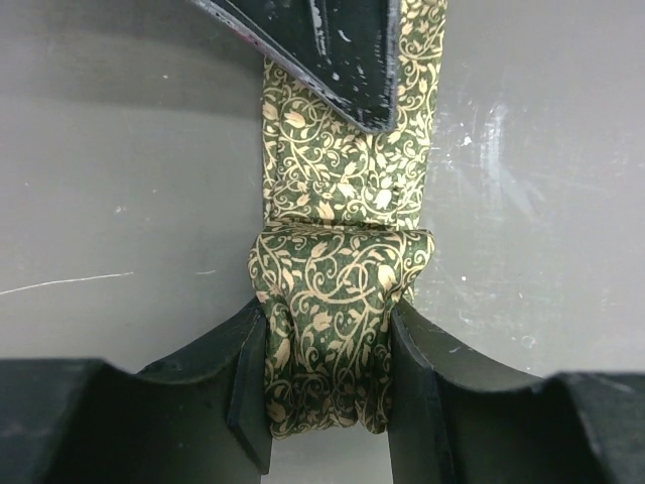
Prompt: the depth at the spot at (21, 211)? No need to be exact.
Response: It's roughly 15 cm from the lens.

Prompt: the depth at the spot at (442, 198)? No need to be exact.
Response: It's roughly 16 cm from the lens.

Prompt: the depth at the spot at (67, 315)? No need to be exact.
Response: It's roughly 16 cm from the lens.

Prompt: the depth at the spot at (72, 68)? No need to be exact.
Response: It's roughly 15 cm from the lens.

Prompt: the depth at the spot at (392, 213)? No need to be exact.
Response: It's roughly 15 cm from the lens.

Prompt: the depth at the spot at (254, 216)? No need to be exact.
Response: It's roughly 16 cm from the lens.

